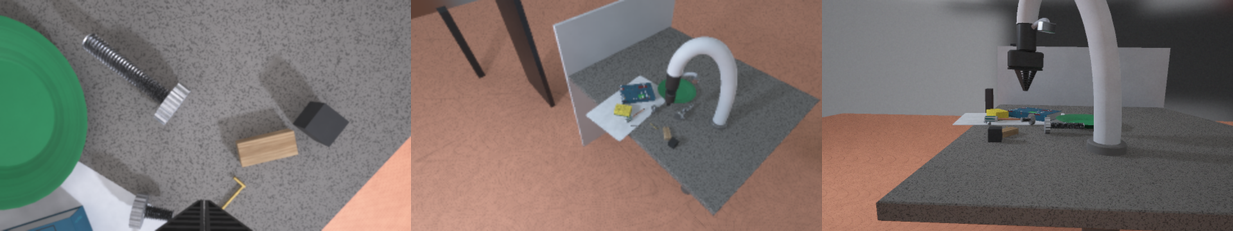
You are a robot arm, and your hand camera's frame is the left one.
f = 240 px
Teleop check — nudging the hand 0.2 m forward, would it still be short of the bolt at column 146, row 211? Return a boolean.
false
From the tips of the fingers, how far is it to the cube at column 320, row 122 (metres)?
0.160 m
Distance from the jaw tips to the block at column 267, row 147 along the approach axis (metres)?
0.107 m
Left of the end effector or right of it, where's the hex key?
right
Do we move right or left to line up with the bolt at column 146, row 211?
left
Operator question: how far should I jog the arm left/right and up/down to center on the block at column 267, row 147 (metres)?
0.072 m to the right, 0.017 m up
